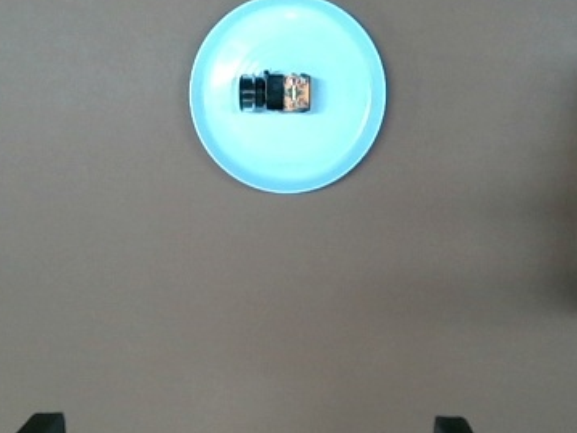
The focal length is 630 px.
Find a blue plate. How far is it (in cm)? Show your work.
Position in the image: (333, 152)
Edges: (188, 94), (386, 94)
Size in pixels = 386 - 188 = 198 px
Physical size ≈ 18.7 cm
Distance from the camera = focal length * physical size / size in pixels = 630 * 18.7 / 198 = 59.5 cm
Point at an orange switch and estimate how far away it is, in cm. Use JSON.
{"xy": [275, 94], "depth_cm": 57.7}
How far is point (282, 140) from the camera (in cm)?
60.7
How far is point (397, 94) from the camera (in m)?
0.599
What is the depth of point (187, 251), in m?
0.635
